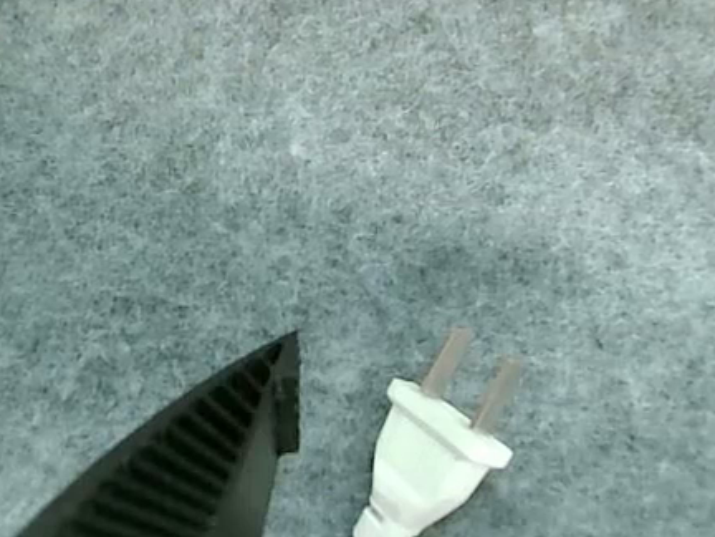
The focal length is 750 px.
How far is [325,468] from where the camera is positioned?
0.492ft

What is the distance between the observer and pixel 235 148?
15.5 centimetres

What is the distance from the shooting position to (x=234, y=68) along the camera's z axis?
0.156 metres

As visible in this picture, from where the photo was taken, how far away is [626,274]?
0.503ft

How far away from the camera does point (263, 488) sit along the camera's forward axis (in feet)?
0.365

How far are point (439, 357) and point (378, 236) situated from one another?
27mm

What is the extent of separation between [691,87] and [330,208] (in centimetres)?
7.9

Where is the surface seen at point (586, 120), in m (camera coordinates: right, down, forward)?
(0.047, -0.031, 0.156)

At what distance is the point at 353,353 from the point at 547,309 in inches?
1.58

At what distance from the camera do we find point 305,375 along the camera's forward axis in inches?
5.96

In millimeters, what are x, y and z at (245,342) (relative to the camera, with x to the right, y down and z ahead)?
(-23, 15, 152)

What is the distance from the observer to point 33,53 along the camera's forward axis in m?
0.156

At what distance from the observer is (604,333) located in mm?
152

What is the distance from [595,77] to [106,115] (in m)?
0.102

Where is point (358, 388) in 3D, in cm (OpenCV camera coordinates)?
(0.0, 2.4, 15.1)

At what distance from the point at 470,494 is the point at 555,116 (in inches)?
3.04

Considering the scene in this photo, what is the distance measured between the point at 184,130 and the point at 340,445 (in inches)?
2.84

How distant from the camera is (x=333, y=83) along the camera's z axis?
156mm
